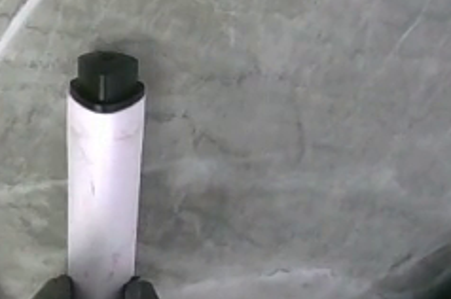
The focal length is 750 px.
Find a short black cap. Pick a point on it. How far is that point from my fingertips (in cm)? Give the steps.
Where the fingertips would meet: at (97, 296), depth ≈ 14.9 cm
Short black cap: at (107, 86), depth ≈ 11.8 cm
Ahead = object depth − fingertip depth = 11.8 − 14.9 = -3.1 cm
Right of the fingertips ≈ 0.3 cm
Down from the fingertips ≈ -3.7 cm
Distance = √(ahead² + right² + down²) = √((-3.1)² + 0.3² + (-3.7)²) = 4.8 cm
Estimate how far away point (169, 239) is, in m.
0.147
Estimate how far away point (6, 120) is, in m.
0.135
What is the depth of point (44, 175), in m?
0.141
